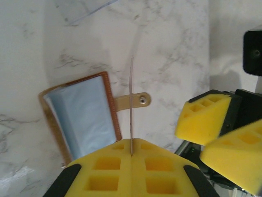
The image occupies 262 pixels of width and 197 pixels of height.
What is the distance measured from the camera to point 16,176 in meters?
0.144

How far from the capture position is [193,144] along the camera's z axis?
48.5 cm

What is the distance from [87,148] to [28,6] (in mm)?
153

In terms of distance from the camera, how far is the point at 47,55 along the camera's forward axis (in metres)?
0.157

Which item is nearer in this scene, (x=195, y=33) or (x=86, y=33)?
(x=86, y=33)

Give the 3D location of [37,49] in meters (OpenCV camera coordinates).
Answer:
(-0.087, -0.046, 0.149)

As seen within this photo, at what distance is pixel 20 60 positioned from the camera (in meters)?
0.139

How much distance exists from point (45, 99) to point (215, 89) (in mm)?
665

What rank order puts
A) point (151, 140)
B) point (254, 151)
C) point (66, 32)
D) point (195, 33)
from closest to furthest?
1. point (254, 151)
2. point (66, 32)
3. point (151, 140)
4. point (195, 33)

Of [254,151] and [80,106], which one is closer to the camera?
[254,151]

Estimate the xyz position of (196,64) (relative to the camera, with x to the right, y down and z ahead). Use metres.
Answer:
(0.202, -0.102, 0.486)

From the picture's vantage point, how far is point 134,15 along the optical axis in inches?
9.84

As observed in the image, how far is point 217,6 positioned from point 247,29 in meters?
0.127

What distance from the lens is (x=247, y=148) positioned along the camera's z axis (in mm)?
98

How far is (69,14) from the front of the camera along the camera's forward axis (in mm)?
170

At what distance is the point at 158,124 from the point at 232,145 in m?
0.234

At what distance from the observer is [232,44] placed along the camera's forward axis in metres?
0.569
